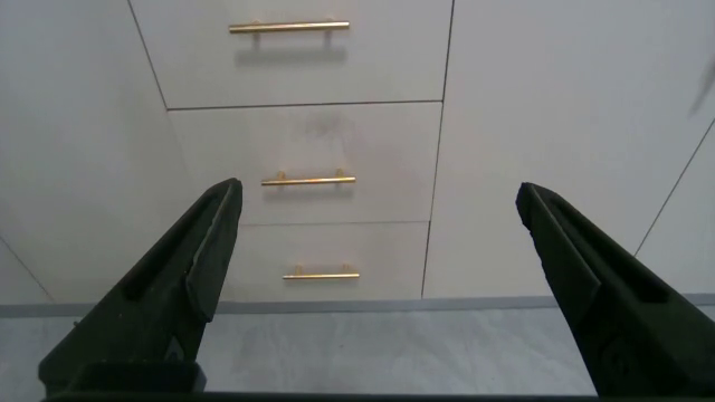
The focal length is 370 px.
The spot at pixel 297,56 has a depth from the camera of 19.3 inches.
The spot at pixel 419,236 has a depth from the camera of 27.5 inches.
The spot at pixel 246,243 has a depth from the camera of 28.0 inches.
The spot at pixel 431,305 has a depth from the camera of 33.5 inches.
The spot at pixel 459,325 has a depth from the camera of 31.8 inches.
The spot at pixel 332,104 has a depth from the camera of 21.1 inches.
